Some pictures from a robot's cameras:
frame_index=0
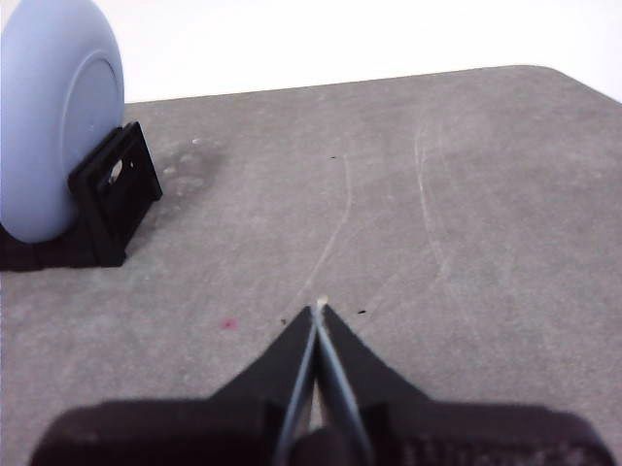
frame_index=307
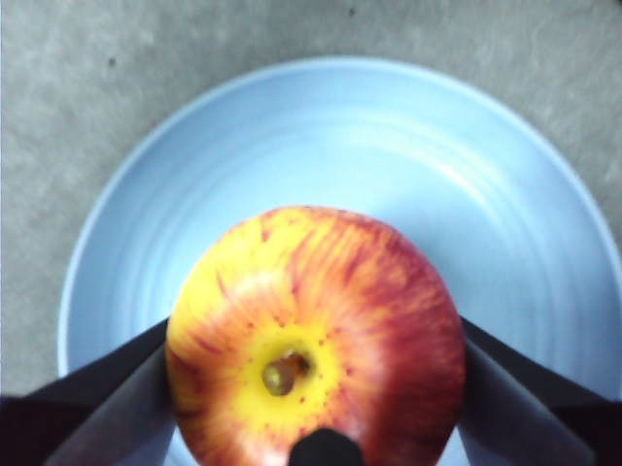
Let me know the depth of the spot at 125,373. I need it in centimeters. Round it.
9 cm.
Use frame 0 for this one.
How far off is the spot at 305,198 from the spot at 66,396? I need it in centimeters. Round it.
24 cm.
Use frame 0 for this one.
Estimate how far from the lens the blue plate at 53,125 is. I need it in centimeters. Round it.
29 cm.
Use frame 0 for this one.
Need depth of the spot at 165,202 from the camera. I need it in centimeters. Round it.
43 cm.
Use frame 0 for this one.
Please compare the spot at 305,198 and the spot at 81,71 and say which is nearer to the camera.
The spot at 81,71.
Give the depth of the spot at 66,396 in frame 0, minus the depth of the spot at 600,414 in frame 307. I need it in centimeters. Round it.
18 cm.
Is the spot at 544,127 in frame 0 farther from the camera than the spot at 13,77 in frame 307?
Yep.
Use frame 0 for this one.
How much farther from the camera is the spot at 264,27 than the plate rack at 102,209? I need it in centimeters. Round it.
32 cm.
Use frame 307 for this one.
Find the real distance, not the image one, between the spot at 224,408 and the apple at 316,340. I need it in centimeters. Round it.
2 cm.
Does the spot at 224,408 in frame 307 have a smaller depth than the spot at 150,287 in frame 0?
Yep.
